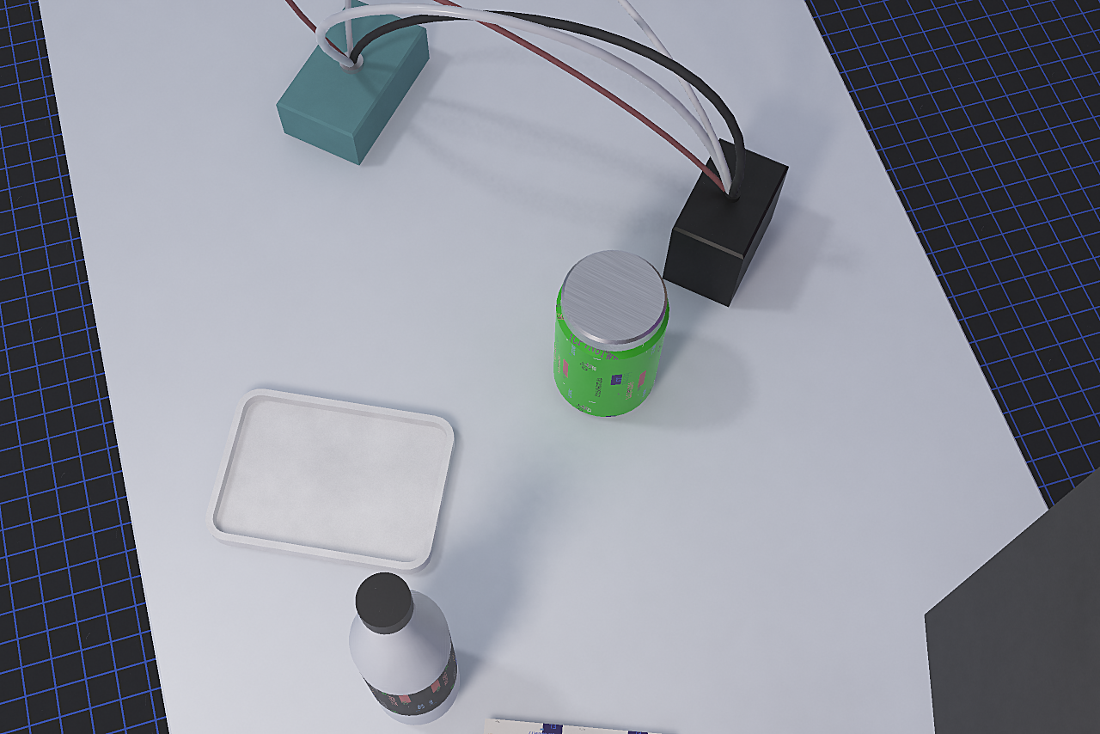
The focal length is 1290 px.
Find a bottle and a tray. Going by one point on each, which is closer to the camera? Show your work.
Bottle: at (404, 650), depth ≈ 73.7 cm
Tray: at (332, 481), depth ≈ 95.8 cm
Depths: 73.7 < 95.8
Answer: bottle
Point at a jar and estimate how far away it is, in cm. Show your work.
Position in the image: (609, 333)
Edges: (555, 331), (664, 335)
Span in the image = √((664 - 555)² + (335 - 331)²) = 109 px
Physical span ≈ 7.5 cm
Distance from the camera = focal length · physical span / span in the image = 1290 · 7.5 / 109 = 88.8 cm
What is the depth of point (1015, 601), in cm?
68.4
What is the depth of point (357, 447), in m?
0.969
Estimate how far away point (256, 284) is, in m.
1.028
